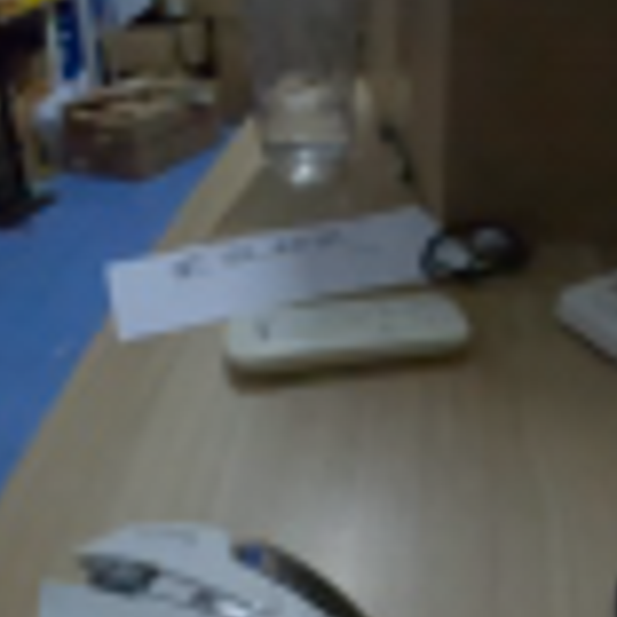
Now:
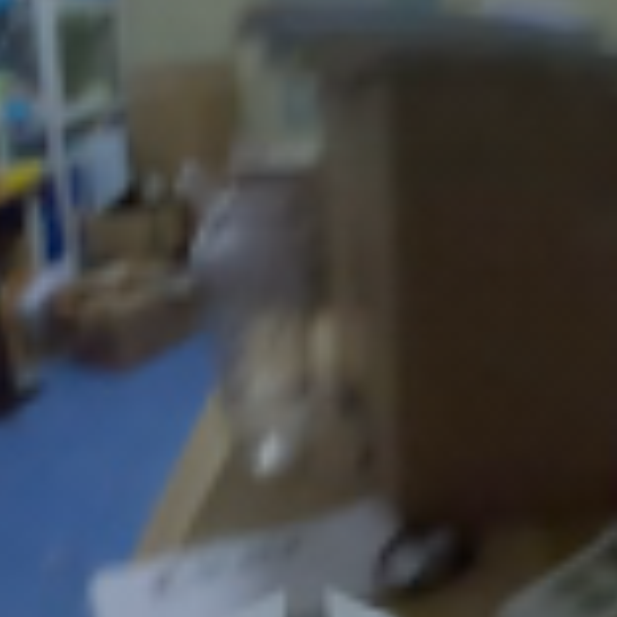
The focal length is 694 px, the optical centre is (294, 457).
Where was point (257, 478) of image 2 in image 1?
[291, 186]
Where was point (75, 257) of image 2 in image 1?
[94, 71]
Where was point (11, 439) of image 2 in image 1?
[24, 245]
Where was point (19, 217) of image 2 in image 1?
[38, 33]
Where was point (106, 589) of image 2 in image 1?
[124, 275]
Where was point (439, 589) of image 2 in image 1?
[492, 277]
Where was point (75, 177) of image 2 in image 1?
out of view
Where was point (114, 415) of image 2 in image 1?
[130, 220]
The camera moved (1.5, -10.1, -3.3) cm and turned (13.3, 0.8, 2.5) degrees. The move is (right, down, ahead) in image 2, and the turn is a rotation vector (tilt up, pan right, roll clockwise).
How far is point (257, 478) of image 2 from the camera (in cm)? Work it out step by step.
Same point in image 1: (291, 186)
Lens distortion: too large to triangulate
Estimated depth ≈ 56.9 cm
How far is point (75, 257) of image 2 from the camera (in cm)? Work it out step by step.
Same point in image 1: (94, 71)
Lens distortion: too large to triangulate
Estimated depth ≈ 304.0 cm
